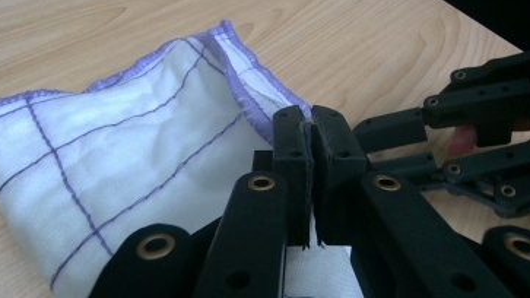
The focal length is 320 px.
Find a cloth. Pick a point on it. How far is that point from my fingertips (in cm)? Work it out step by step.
Where the fingertips would meet: at (303, 144), depth ≈ 11.4 cm
Cloth: at (108, 159), depth ≈ 15.0 cm
Forward = object depth - fingertip depth = 15.0 - 11.4 = 3.6 cm
Right of the fingertips ≈ -8.9 cm
Down from the fingertips ≈ 1.0 cm
Straight-line distance = √(forward² + right² + down²) = √(3.6² + (-8.9)² + 1.0²) = 9.7 cm
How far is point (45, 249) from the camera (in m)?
0.126
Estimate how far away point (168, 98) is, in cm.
18.3
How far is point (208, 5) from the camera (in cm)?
24.9
